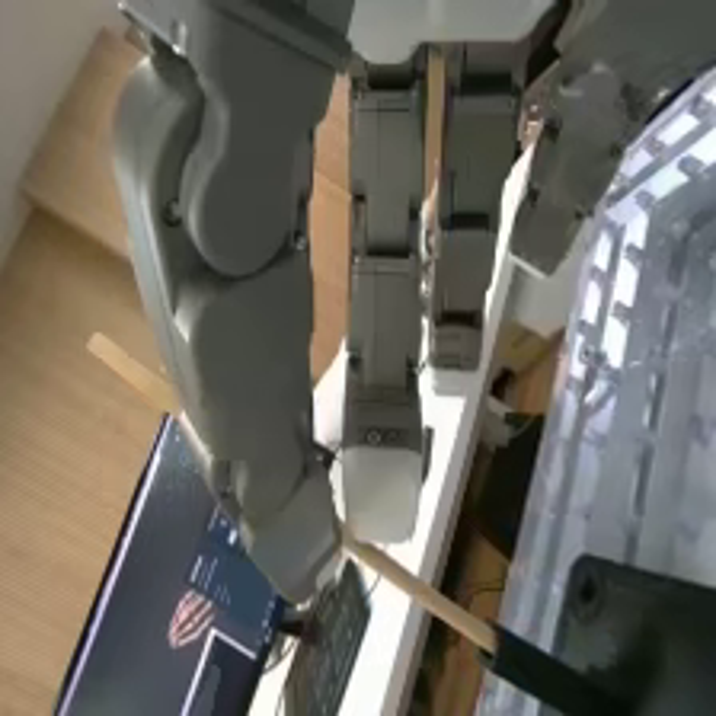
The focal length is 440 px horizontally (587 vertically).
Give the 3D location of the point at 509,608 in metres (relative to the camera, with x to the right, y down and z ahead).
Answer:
(0.073, 0.094, 0.215)

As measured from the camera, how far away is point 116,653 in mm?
794

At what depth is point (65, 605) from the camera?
2238 mm

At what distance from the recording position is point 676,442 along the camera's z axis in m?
0.165

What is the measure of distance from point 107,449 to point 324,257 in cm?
142.8

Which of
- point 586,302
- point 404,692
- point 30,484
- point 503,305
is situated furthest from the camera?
point 30,484

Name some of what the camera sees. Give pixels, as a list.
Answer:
- chopstick (417, 592)

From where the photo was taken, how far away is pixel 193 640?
2.616ft

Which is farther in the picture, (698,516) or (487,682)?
(487,682)

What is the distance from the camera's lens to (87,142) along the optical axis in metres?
2.348

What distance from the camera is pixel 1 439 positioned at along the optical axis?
226.2cm

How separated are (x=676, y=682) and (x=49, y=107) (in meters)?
2.963

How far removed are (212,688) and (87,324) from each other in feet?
7.012

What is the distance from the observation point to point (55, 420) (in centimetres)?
232.5

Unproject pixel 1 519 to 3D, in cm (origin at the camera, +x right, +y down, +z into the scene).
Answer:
(-184.6, 63.1, 222.3)

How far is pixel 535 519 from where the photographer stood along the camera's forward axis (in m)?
0.221

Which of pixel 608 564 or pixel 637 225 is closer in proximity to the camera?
pixel 608 564

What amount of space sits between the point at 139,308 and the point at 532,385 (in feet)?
6.949
